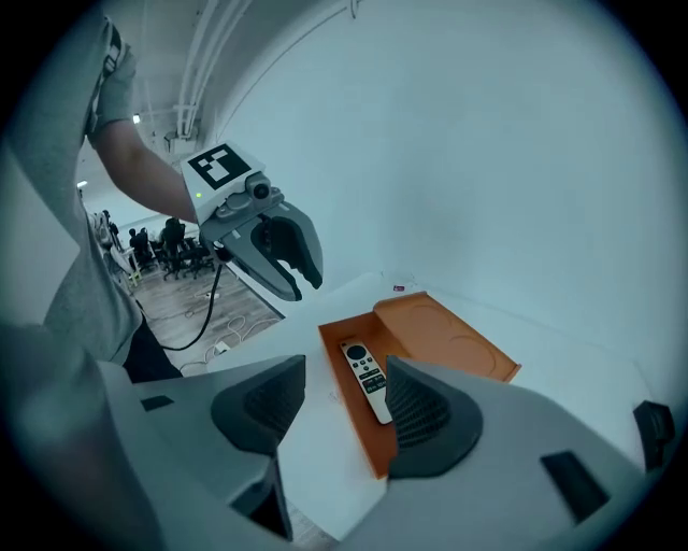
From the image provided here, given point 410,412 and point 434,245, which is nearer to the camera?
point 410,412

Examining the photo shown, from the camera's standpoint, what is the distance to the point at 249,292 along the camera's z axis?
1975 millimetres

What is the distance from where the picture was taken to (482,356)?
7.50 inches

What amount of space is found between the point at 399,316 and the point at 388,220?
0.38m

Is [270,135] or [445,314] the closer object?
[445,314]

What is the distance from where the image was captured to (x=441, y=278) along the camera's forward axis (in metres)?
0.49

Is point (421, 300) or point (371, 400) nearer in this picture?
point (371, 400)

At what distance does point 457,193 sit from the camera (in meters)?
0.38

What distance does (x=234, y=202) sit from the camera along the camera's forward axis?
14.8 cm

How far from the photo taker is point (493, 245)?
0.36 meters

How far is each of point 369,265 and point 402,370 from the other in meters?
0.60

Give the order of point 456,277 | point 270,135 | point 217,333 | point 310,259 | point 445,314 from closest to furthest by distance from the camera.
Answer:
point 310,259, point 445,314, point 456,277, point 270,135, point 217,333

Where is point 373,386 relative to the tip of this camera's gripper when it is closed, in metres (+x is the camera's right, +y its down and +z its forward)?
(0.051, 0.105, 0.102)

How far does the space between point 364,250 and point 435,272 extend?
11.27 inches

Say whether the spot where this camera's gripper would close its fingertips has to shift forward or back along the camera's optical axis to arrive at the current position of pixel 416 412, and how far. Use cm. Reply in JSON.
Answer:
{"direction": "back", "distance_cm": 4.4}

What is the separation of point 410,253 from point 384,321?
33.8cm

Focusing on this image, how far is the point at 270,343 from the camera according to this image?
31.5cm

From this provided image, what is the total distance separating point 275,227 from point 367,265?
0.51 m

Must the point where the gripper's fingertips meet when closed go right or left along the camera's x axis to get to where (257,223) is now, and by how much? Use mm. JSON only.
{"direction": "left", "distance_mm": 89}

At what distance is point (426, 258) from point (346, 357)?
1.358 feet

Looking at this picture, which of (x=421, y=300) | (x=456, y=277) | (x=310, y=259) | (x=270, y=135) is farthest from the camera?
(x=270, y=135)

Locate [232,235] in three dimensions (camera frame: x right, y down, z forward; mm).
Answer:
(-116, -45, 149)

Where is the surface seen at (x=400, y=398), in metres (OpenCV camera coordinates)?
(0.033, 0.069, 0.078)

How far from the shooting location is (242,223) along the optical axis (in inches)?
6.18

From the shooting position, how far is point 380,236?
589 mm

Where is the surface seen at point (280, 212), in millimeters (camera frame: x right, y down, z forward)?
(-78, -81, 185)

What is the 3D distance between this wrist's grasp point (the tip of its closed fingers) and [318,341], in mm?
239
